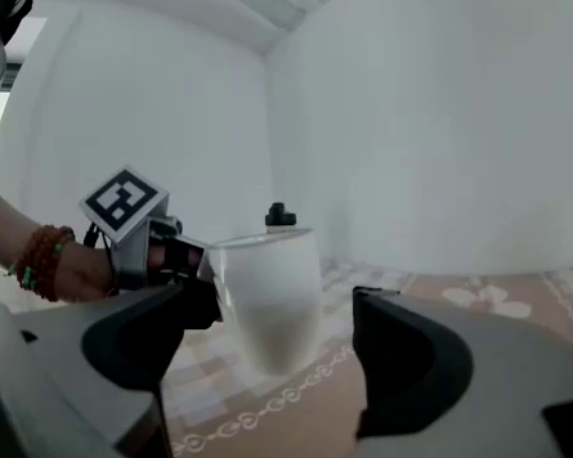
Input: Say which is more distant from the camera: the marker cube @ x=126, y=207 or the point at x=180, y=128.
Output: the point at x=180, y=128
